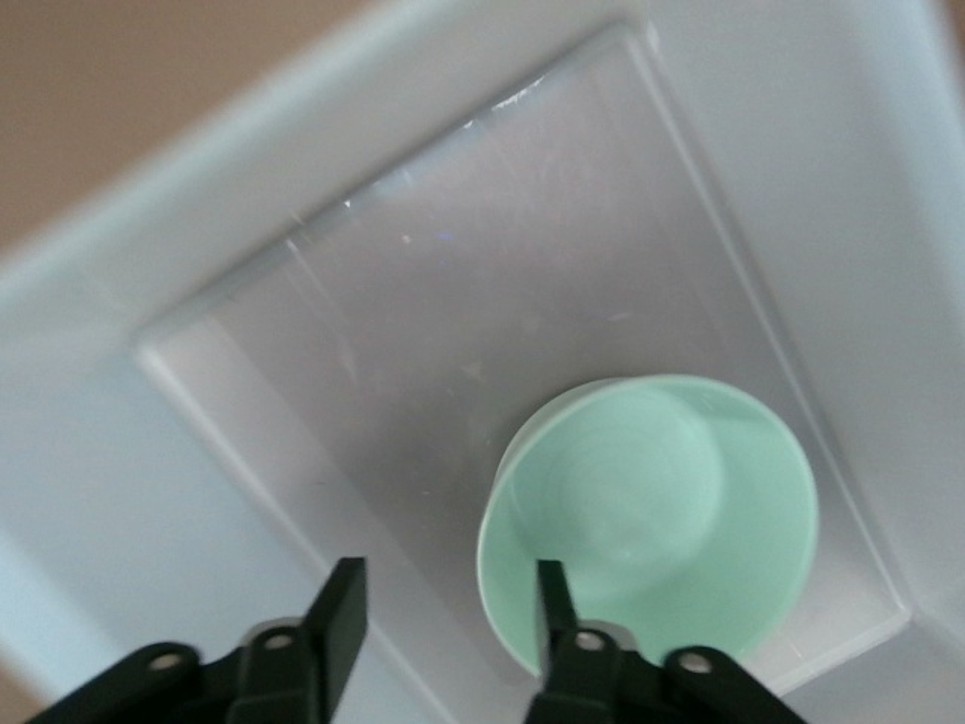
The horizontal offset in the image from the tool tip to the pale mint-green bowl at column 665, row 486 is 8 centimetres right.
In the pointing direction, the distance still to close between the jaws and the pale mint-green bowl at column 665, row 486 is 8 centimetres.
